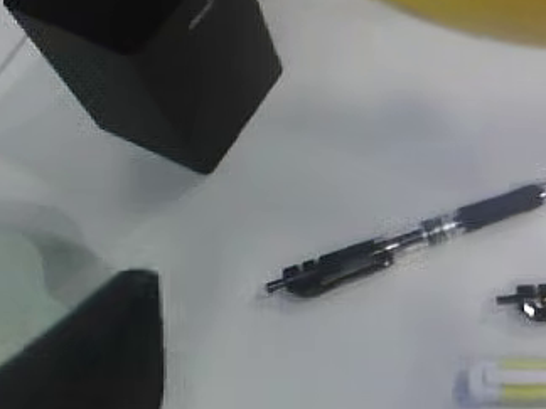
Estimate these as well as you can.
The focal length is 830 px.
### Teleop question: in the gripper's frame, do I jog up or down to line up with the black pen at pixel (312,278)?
For pointing at the black pen at pixel (312,278), the required vertical shift in the end effector's frame is down.

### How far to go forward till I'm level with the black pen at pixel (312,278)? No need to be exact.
The forward offset of the black pen at pixel (312,278) from the gripper's fingertips along the gripper's axis is 0.22 m.

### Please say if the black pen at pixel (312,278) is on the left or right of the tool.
To center on the black pen at pixel (312,278), the arm must translate left.

